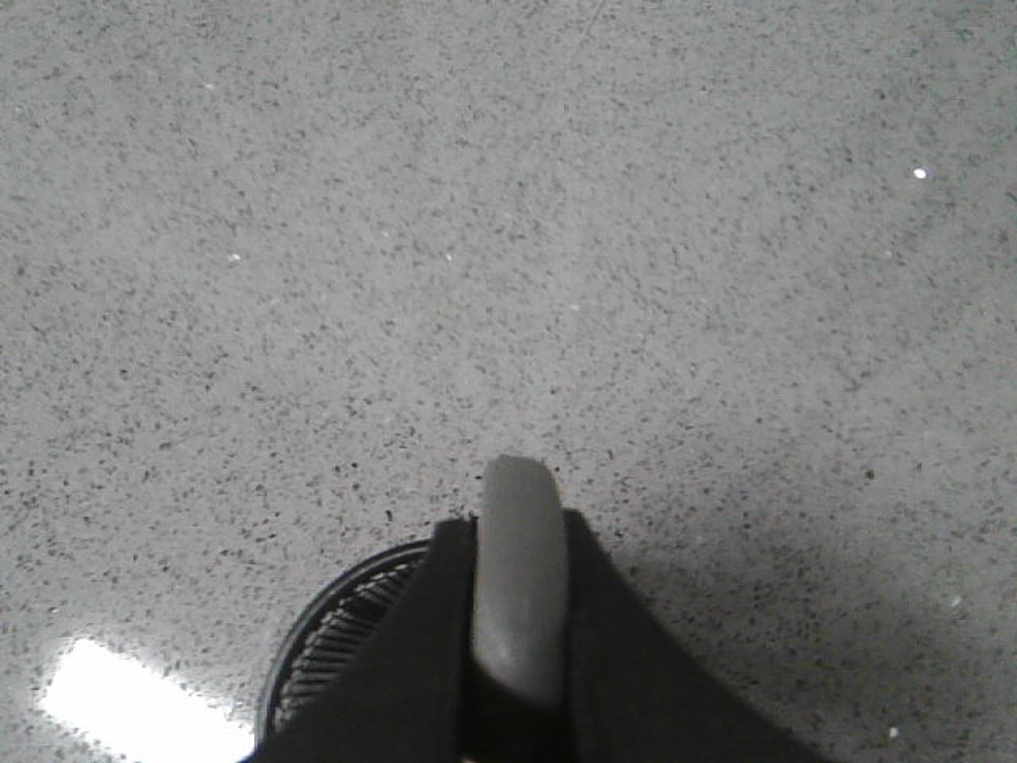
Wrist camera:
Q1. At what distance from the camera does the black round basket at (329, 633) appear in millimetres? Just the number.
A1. 195

